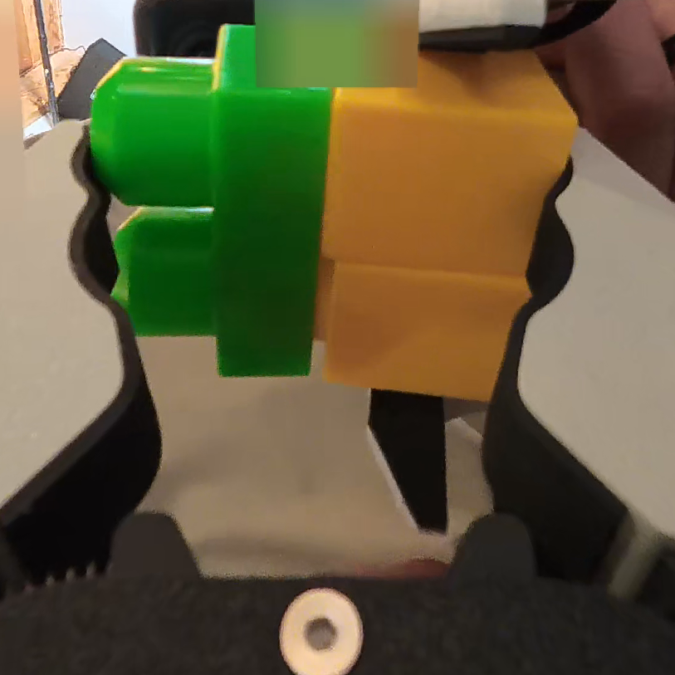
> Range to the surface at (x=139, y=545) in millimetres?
64 millimeters
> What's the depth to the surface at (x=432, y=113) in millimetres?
98 millimeters
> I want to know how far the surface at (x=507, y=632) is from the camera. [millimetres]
56 millimeters
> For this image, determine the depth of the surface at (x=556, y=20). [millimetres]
134 millimeters
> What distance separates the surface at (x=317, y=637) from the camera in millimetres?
59 millimeters
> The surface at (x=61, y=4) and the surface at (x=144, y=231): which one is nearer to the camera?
the surface at (x=144, y=231)
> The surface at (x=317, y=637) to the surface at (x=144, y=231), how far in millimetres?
80 millimeters
